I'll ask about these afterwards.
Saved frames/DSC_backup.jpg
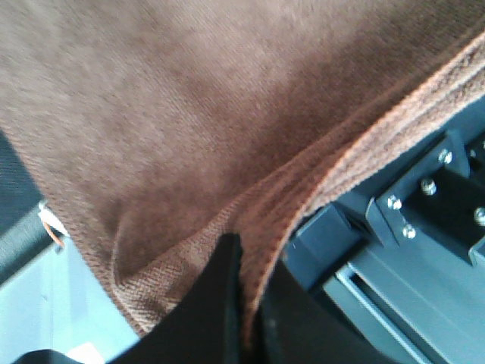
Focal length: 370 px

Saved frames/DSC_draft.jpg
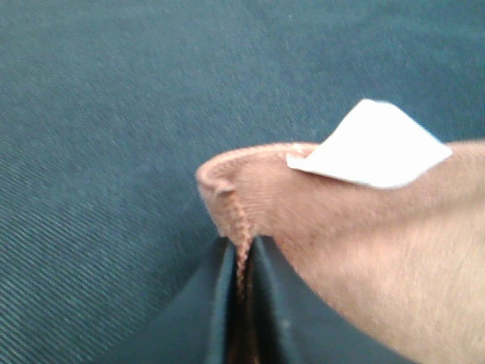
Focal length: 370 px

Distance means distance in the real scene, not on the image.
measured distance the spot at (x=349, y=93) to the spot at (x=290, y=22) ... 8.5 cm.
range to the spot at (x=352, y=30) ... 26.0 cm.
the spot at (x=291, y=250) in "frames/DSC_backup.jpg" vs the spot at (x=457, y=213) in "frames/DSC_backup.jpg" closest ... The spot at (x=457, y=213) in "frames/DSC_backup.jpg".
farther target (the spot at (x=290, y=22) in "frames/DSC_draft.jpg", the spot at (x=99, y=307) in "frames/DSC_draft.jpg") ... The spot at (x=290, y=22) in "frames/DSC_draft.jpg".
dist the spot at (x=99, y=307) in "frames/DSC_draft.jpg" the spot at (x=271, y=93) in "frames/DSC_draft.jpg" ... 14.5 cm.
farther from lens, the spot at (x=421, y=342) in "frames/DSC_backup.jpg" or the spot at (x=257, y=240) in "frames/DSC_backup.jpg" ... The spot at (x=421, y=342) in "frames/DSC_backup.jpg".
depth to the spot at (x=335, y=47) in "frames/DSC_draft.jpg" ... 24.9 cm.
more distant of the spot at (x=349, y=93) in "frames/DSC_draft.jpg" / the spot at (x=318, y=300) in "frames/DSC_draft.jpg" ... The spot at (x=349, y=93) in "frames/DSC_draft.jpg".
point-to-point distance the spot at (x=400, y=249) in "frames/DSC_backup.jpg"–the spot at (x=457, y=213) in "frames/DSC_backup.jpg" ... 12.1 cm.
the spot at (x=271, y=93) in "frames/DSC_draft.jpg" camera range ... 22.5 cm.
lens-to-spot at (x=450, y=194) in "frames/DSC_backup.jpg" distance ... 25.8 cm.
